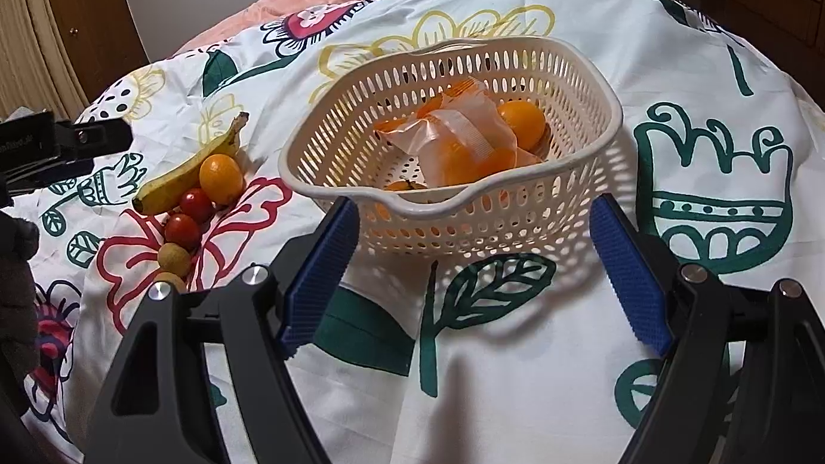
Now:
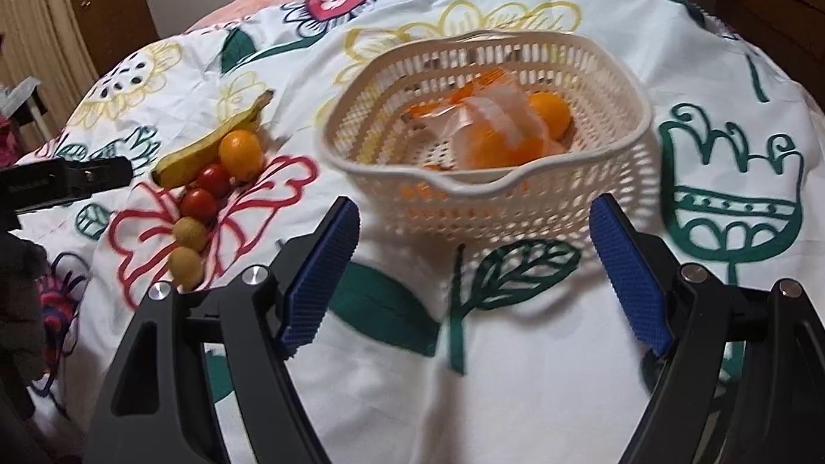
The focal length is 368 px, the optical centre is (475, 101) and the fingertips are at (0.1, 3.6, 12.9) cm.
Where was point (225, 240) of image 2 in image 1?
[207, 264]
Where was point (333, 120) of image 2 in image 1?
[297, 143]
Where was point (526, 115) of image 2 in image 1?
[495, 126]
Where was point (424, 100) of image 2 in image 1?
[396, 115]
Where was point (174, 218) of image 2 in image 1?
[158, 244]
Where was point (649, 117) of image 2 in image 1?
[618, 120]
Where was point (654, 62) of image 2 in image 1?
[630, 61]
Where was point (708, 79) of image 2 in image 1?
[688, 74]
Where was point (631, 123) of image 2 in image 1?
[601, 128]
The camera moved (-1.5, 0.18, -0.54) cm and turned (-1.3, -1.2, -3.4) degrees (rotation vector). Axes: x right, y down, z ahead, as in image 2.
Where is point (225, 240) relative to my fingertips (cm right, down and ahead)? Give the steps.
In image 1: (207, 264)
Lens distortion: too large to triangulate
Depth by eye ≈ 18.5 cm
Right of the camera ≈ -16.1 cm
Down from the camera ≈ 9.0 cm
From the fingertips = (right, down, depth) − fingertips = (-16.1, 9.0, 18.5) − (0.1, 3.6, 12.9) = (-16.2, 5.4, 5.6) cm
Would closing now pinch that exact spot? no
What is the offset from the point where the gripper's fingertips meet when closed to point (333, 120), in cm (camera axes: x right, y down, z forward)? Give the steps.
In image 1: (297, 143)
Lens distortion: too large to triangulate
Depth by eye ≈ 18.4 cm
Right of the camera ≈ -7.5 cm
Down from the camera ≈ 1.0 cm
From the fingertips = (right, down, depth) − fingertips = (-7.5, 1.0, 18.4) − (0.1, 3.6, 12.9) = (-7.6, -2.6, 5.5) cm
Would closing now pinch that exact spot? no
